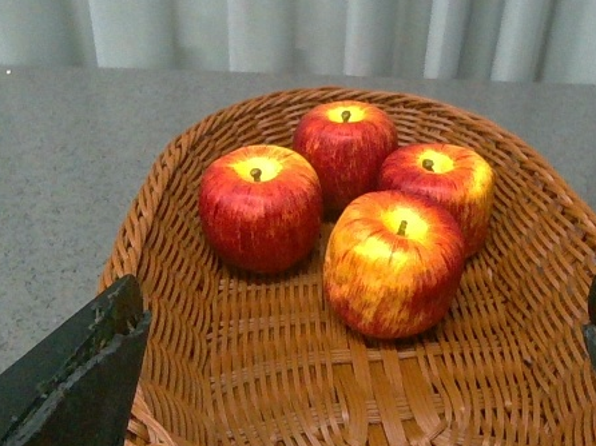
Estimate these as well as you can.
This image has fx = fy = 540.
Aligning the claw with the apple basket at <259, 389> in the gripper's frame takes 3.1 centimetres to the left and 14.0 centimetres down.
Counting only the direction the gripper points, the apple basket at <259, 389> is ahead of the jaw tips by 8.5 centimetres.
